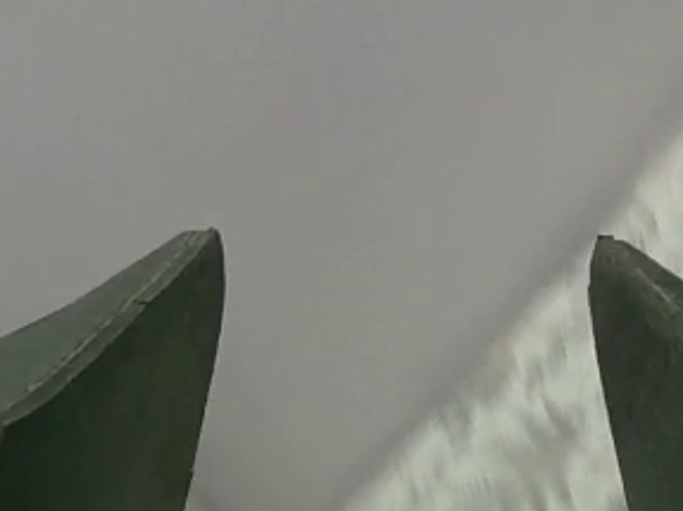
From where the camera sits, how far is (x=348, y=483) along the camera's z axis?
761 mm

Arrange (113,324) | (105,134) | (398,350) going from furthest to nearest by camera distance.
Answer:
(398,350) → (105,134) → (113,324)

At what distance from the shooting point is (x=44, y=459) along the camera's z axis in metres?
0.084

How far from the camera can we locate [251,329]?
68.1 cm

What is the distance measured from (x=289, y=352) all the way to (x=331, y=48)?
0.224 meters

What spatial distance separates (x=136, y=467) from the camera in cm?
11.2

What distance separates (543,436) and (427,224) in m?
0.176

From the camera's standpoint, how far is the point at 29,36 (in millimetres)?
557

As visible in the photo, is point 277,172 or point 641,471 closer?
point 641,471

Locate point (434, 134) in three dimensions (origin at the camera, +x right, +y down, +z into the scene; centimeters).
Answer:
(6.9, -9.0, 68.9)

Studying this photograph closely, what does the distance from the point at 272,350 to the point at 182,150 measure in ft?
0.545

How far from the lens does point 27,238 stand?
1.956 ft

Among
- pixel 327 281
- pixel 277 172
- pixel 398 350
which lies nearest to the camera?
pixel 277 172

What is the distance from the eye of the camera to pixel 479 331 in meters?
0.766

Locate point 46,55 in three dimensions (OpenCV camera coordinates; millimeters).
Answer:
(-177, -120, 564)

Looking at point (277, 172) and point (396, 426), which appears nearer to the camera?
point (277, 172)

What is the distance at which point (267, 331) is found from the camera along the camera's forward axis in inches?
27.06

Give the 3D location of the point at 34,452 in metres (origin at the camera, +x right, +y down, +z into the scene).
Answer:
(-0.025, 0.016, 0.082)

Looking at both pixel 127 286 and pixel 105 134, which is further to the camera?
pixel 105 134

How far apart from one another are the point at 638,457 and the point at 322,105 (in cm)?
54.4

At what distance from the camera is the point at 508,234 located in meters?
0.746

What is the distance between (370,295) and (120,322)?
60.9 centimetres

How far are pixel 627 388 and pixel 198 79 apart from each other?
514mm
